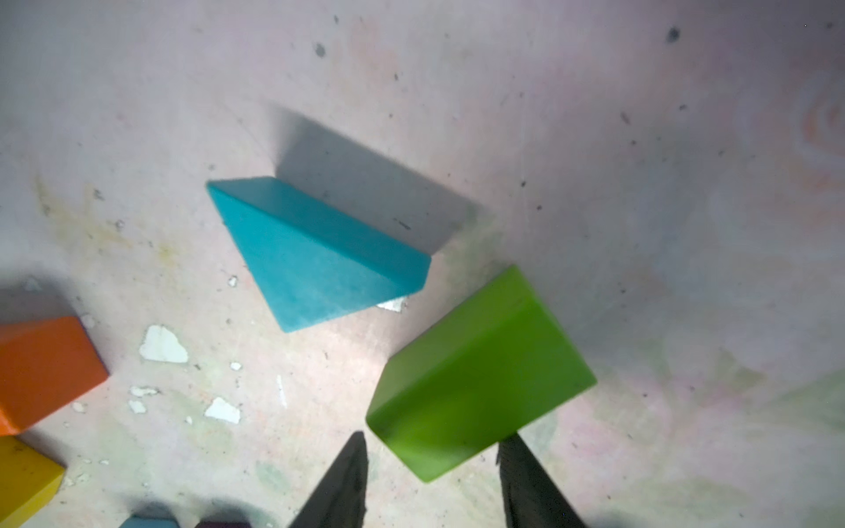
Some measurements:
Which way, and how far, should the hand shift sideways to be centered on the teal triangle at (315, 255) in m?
Left by 0.028 meters.
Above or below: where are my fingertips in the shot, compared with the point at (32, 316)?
Below.
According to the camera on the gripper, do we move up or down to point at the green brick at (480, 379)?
Up.
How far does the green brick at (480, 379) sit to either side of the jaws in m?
Right by 0.015 meters.
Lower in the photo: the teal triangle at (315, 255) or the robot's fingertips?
The robot's fingertips.
